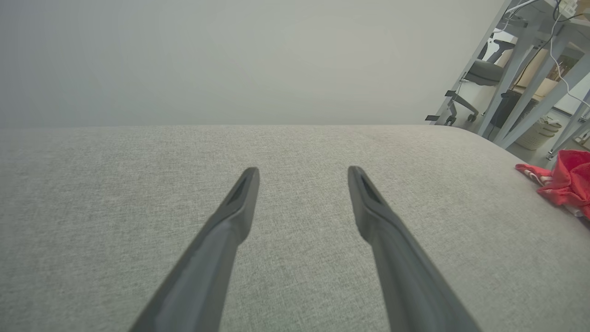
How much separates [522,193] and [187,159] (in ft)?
1.494

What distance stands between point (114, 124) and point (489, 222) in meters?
0.640

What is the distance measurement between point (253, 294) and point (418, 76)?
718mm

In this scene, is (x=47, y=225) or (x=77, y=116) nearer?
(x=47, y=225)

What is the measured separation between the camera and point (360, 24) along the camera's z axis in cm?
49.3

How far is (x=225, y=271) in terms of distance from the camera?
0.224 ft

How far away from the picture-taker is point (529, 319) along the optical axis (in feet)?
0.516

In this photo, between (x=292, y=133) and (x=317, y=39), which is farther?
(x=317, y=39)

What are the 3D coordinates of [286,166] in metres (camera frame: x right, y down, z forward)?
(-0.008, 0.008, 0.242)

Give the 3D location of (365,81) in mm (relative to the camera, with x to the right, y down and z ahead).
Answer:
(189, -205, 594)

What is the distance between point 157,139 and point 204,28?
10.69 inches

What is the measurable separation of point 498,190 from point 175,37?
22.54 inches

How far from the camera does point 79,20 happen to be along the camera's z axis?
34.0cm

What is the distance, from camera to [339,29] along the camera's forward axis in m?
0.485

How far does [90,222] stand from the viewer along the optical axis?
14.5 centimetres

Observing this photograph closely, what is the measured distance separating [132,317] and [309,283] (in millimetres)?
99

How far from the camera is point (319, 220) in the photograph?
188 mm

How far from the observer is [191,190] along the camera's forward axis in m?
0.186

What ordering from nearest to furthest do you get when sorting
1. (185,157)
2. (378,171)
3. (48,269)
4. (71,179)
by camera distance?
(48,269) < (71,179) < (185,157) < (378,171)

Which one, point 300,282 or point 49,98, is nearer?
point 300,282

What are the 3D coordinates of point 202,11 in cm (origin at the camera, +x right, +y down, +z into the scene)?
(-16.2, -25.8, 38.8)

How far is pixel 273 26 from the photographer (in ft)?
1.440

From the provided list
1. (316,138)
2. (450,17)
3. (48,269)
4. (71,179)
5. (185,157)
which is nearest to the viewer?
(48,269)
